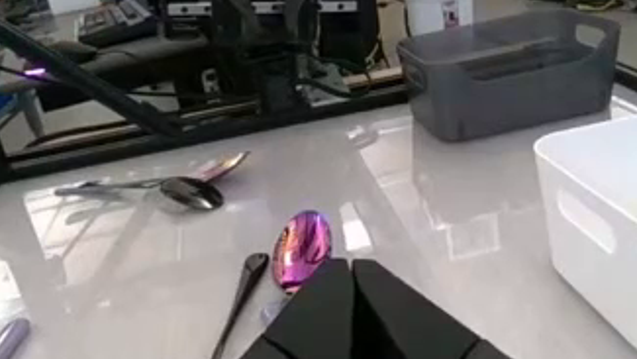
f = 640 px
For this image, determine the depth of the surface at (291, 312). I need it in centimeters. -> 8cm
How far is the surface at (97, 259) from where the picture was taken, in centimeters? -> 53cm
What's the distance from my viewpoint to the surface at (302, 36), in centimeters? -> 59cm
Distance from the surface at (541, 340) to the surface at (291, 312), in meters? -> 0.31m
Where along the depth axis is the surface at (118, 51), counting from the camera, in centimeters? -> 105cm
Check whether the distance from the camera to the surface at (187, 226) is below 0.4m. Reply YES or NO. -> NO
